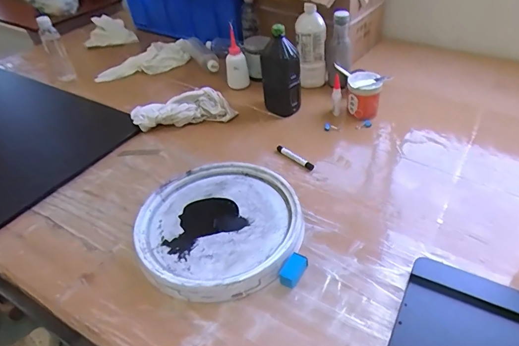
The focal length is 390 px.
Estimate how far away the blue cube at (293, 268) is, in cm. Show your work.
Edges: (302, 254), (284, 285)
Physical size ≈ 5.9 cm
Size in the image = √((302 − 284)² + (285 − 254)²) = 36 px
Depth = focal length × physical size / size in the image = 390 × 5.9 / 36 = 63.9 cm
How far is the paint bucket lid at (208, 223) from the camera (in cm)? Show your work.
Edges: (132, 232), (305, 232)
Physical size ≈ 31.6 cm
Size in the image = 305 − 132 = 173 px
Depth = focal length × physical size / size in the image = 390 × 31.6 / 173 = 71.2 cm
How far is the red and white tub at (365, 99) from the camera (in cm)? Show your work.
Edges: (364, 71), (364, 120)
Physical size ≈ 12.2 cm
Size in the image = 120 − 71 = 49 px
Depth = focal length × physical size / size in the image = 390 × 12.2 / 49 = 97.1 cm
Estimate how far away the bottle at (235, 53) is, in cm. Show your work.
Edges: (230, 22), (236, 90)
Physical size ≈ 18.5 cm
Size in the image = √((236 − 230)² + (90 − 22)²) = 68 px
Depth = focal length × physical size / size in the image = 390 × 18.5 / 68 = 106.1 cm
